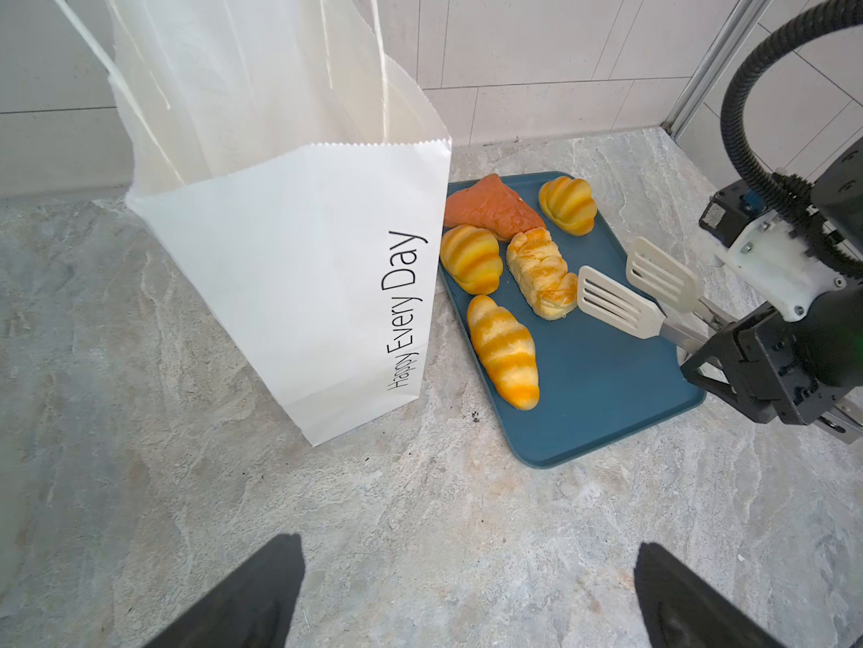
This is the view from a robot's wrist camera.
camera proximity the bag located at <306, 239> vs the dark teal tray located at <612, 383>:
The bag.
length estimate for the croissant located at <504, 345>:
13.2cm.
the croissant located at <504, 345> breadth:
5.9cm.
